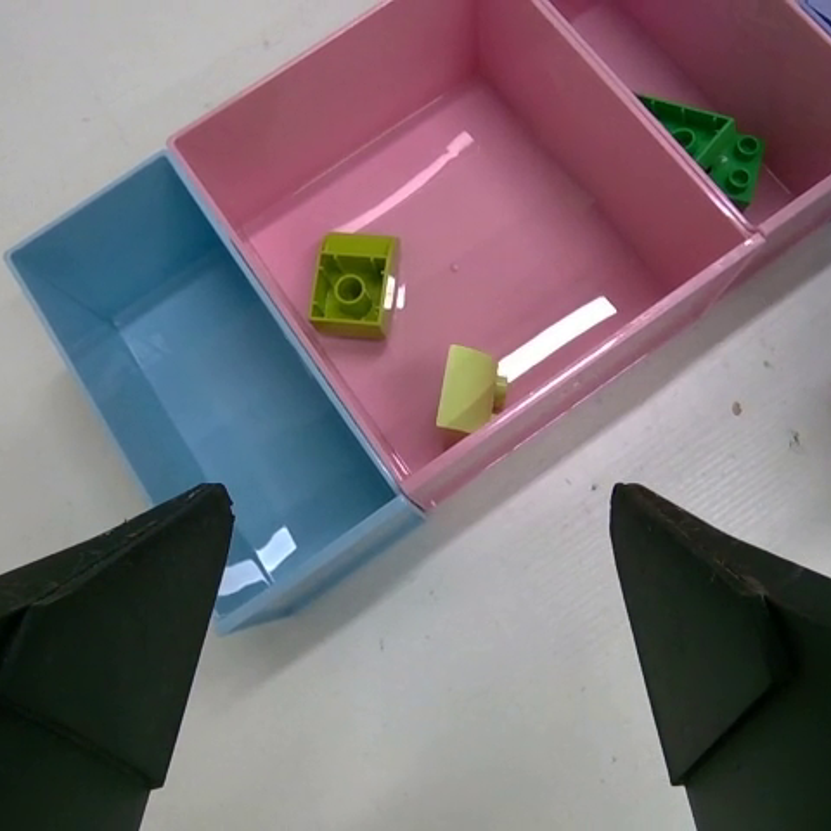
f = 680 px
<question>In this view, is the green brick at 354,284 located to the left of the fingertips? (yes/no)</question>
<answer>Yes</answer>
<question>For reaching the green brick at 354,284, does the narrow pink bin at 457,128 go up or down in the picture?</question>
<answer>Down</answer>
<question>Going sideways, which direction moves the gripper toward the narrow pink bin at 457,128: right or left?</question>
<answer>Right</answer>
